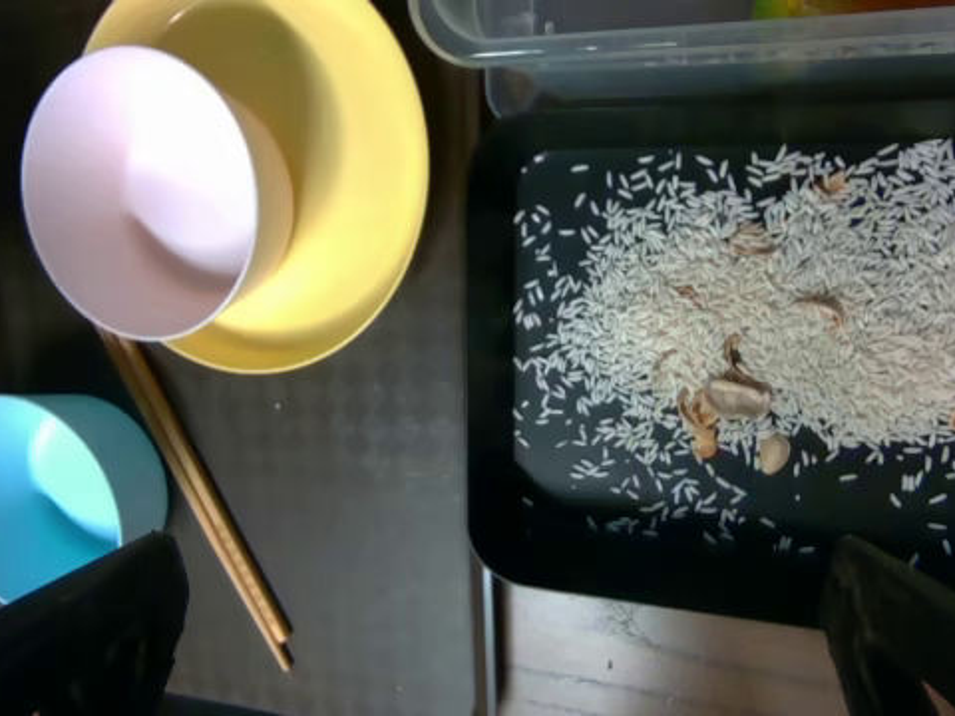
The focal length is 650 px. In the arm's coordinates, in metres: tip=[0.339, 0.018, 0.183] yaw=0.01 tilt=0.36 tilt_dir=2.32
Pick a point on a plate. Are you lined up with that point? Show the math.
Plate: pixel (305, 58)
Spot straight below the gripper: (607, 366)
Gap right in the picture ≈ -0.138 m
Gap up in the picture ≈ 0.132 m
Picture right, in the arm's axes = (cos(yaw), sin(yaw)) = (cos(0.01), sin(0.01)) = (1.000, 0.010)
Picture up, in the arm's axes = (-sin(yaw), cos(yaw)) = (-0.010, 1.000)
Move = gap right × picture right + gap up × picture up = -0.138 × (1.000, 0.010) + 0.132 × (-0.010, 1.000) = (-0.139, 0.131) m
New position = tip + move = (0.339, 0.018) + (-0.139, 0.131) = (0.200, 0.149) m
Length of the move = √((-0.139)² + 0.131²) = 0.191 m
Lined up (within 0.02 m)? 0.191 ≥ 0.02, so no
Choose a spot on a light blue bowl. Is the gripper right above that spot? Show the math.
Light blue bowl: pixel (48, 464)
Spot straight below the gripper: (607, 366)
Gap right in the picture ≈ -0.318 m
Gap up in the picture ≈ -0.075 m
Picture right, in the arm's axes = (cos(yaw), sin(yaw)) = (cos(0.01), sin(0.01)) = (1.000, 0.010)
Picture up, in the arm's axes = (-sin(yaw), cos(yaw)) = (-0.010, 1.000)
Move = gap right × picture right + gap up × picture up = -0.318 × (1.000, 0.010) + (-0.075) × (-0.010, 1.000) = (-0.317, -0.078) m
New position = tip + move = (0.339, 0.018) + (-0.317, -0.078) = (0.022, -0.060) m
Length of the move = √((-0.317)² + (-0.078)²) = 0.326 m
Lined up (within 0.02 m)? 0.326 ≥ 0.02, so no
